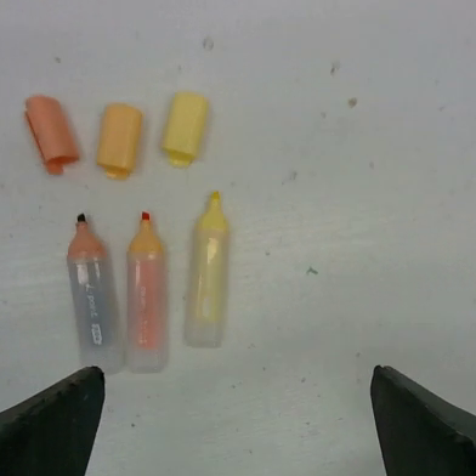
With the camera looking straight north, which compass direction, west or east, leads from the orange cap at pixel [45, 115] toward the yellow cap at pixel [120, 126]?
Options: west | east
east
Suppose another picture is butted against this photo's left edge. Is the orange cap at pixel [45, 115] nearer that shared border than the opposite edge?
Options: no | yes
yes
